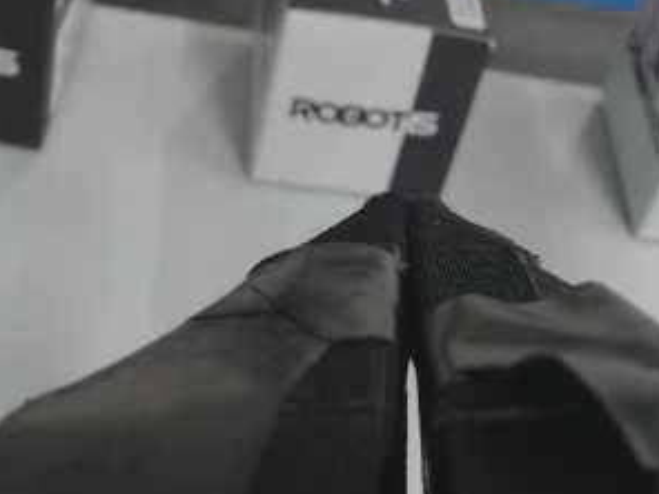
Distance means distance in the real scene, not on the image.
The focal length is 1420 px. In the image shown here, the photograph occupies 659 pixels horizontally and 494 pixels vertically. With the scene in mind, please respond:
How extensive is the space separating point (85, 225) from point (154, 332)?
0.035m

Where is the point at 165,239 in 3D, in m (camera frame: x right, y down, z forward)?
(-0.037, -0.002, 0.327)

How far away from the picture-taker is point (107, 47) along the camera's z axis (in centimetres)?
37.4

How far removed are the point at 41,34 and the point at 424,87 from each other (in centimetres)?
8.7

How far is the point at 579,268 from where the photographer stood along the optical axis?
0.346 meters

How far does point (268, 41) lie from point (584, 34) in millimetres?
251

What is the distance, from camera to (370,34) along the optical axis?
316 millimetres

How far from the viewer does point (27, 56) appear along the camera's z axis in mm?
322

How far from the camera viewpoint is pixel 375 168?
345mm

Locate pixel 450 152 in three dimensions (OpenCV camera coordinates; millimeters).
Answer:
(29, -23, 343)

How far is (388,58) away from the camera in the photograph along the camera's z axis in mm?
322

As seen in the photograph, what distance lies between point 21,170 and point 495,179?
118 millimetres

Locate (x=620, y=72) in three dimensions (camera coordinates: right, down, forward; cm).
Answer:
(8.0, -4.8, 38.3)

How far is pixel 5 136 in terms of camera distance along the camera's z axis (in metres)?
0.338

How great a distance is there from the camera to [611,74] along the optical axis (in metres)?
0.389

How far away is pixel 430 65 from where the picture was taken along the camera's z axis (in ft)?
1.060
